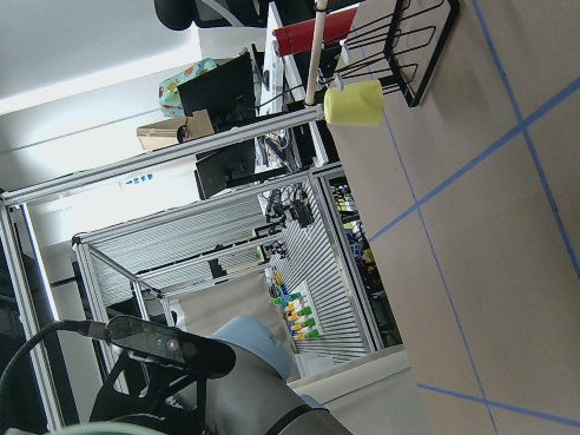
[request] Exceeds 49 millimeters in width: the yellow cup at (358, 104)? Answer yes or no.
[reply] Yes
